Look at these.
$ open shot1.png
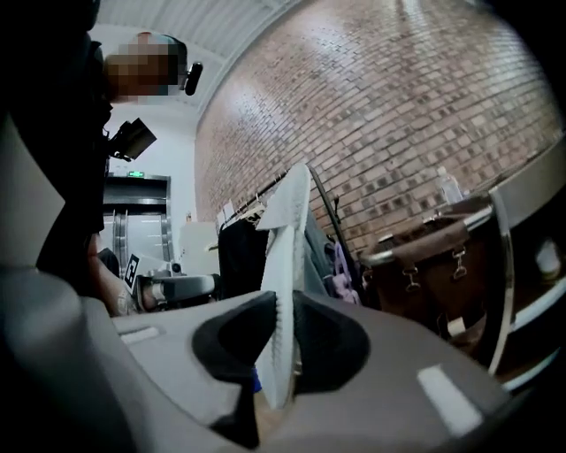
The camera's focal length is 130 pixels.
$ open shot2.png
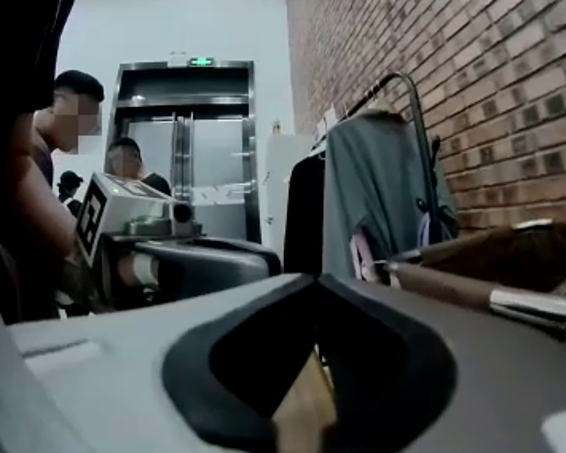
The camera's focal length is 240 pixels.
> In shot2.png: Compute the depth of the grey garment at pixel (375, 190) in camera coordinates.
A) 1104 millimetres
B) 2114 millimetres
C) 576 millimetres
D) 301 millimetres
C
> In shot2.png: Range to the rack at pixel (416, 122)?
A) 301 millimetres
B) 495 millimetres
B
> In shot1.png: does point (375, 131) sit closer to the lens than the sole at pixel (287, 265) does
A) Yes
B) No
B
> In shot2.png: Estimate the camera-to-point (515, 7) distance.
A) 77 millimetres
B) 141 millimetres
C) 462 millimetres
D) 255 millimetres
D
